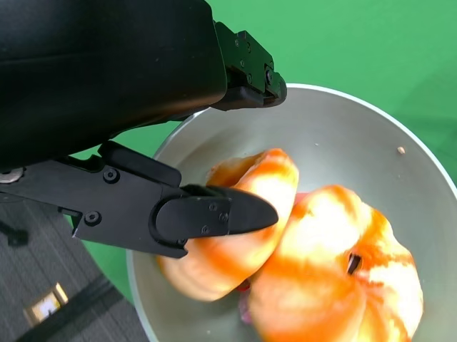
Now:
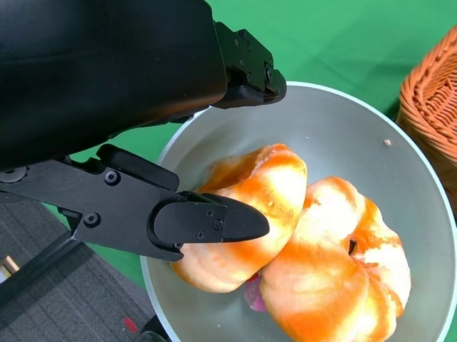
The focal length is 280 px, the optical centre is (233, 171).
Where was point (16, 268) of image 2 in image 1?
[65, 299]
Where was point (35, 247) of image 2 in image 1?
[82, 277]
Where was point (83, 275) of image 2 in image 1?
[124, 308]
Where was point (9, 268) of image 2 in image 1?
[58, 298]
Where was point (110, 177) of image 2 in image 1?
on the gripper
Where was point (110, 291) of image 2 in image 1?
hidden
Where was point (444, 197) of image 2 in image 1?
out of view
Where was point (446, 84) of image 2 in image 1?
out of view
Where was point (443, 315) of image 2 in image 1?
out of view
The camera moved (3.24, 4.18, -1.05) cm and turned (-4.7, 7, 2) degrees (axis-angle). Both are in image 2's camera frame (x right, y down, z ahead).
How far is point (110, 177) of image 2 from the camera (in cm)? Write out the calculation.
In image 1: it moves with the camera, so can't triangulate
Depth by eye ~ 9.6 cm
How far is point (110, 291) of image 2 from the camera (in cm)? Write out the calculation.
In image 1: hidden, so can't triangulate
Depth by eye ~ 73.6 cm
